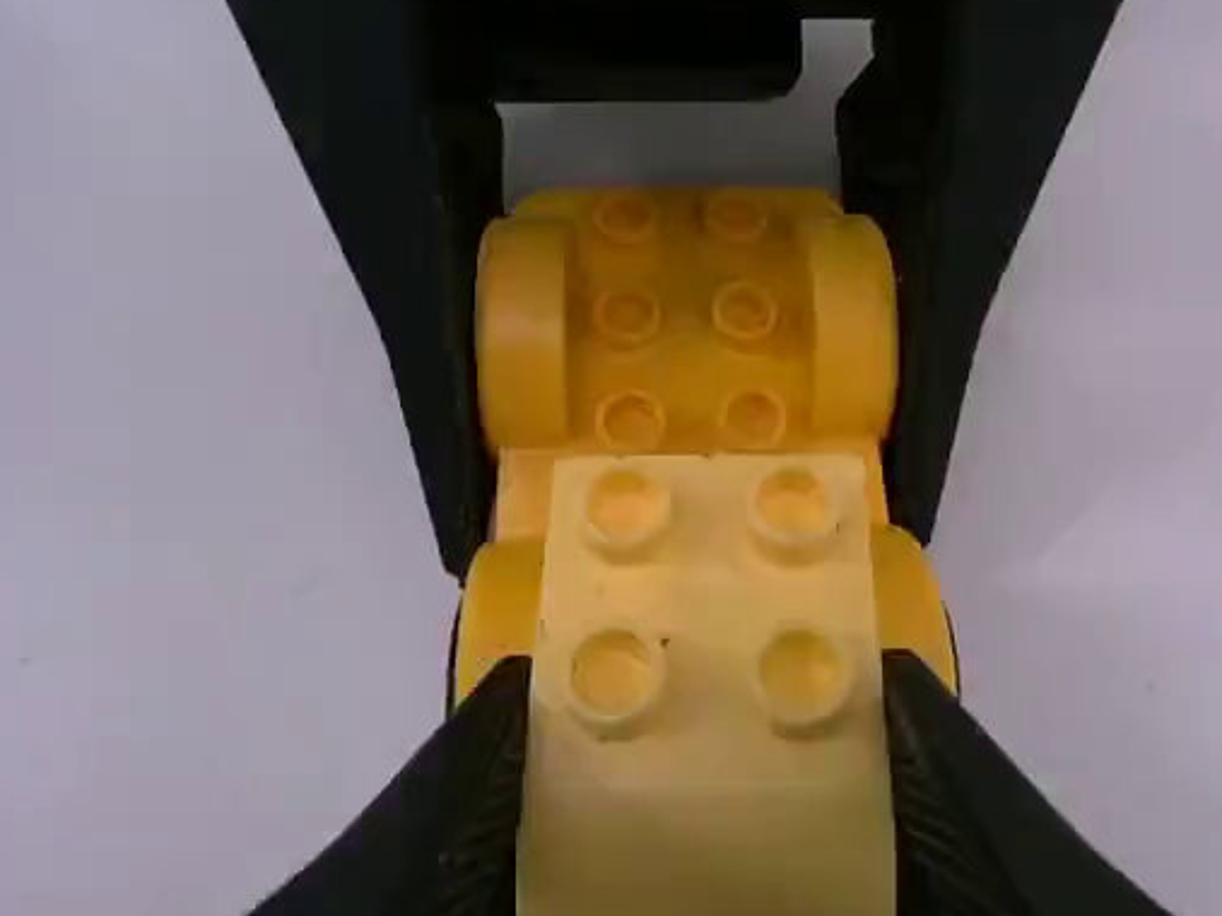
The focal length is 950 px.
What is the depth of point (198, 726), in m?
0.131
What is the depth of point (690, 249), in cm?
12.0
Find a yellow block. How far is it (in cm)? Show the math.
Location: (705, 746)
Opposite edges: (533, 691), (878, 691)
Apparent size = 878 - 533 = 345 px
Real size ~ 3.1 cm
Distance from the camera = focal length * real size / apparent size = 950 * 3.1 / 345 = 8.5 cm
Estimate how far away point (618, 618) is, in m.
0.085
